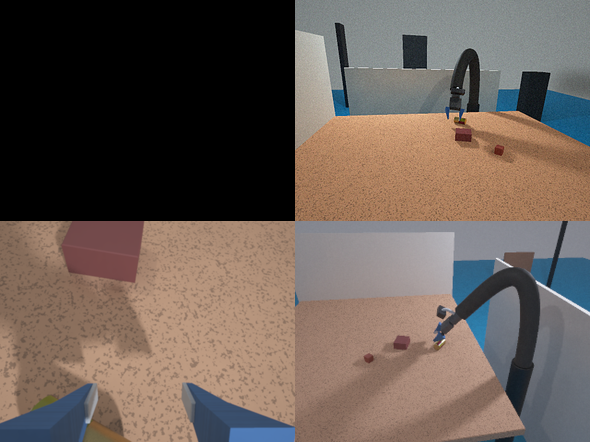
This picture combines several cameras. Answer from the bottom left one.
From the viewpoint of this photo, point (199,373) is 6.7 inches away.
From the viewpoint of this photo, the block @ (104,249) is 7.0 inches away.
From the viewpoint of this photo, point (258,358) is 7.3 inches away.
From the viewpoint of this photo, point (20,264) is 7.9 inches away.
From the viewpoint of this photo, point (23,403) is 5.5 inches away.
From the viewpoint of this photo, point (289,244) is 10.9 inches away.
